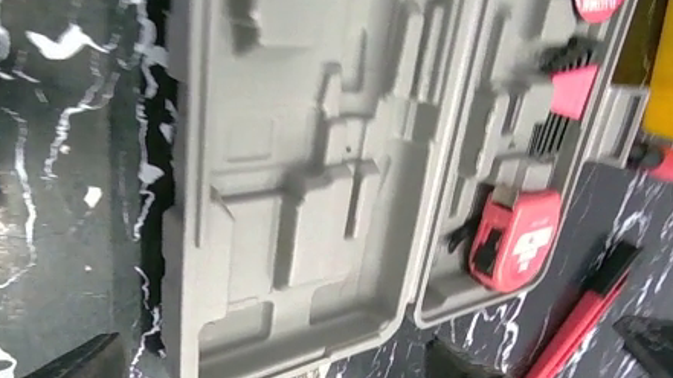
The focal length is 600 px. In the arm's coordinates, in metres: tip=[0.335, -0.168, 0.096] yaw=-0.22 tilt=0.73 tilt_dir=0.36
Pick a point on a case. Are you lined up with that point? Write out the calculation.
Case: at (359, 44)
Where the gripper would land if lowered straight down: (127, 234)
Gap right in the picture ≈ 0.092 m
Gap up in the picture ≈ 0.059 m
Picture right, in the arm's axes = (cos(yaw), sin(yaw)) = (cos(-0.22), sin(-0.22)) = (0.976, -0.218)
Picture up, in the arm's axes = (-sin(yaw), cos(yaw)) = (0.218, 0.976)
Move = gap right × picture right + gap up × picture up = 0.092 × (0.976, -0.218) + 0.059 × (0.218, 0.976) = (0.103, 0.038) m
Target = tip + move = (0.335, -0.168) + (0.103, 0.038) = (0.438, -0.130) m
Length of the move = √(0.103² + 0.038²) = 0.110 m
Lined up (within 0.02 m)? 0.110 ≥ 0.02, so no
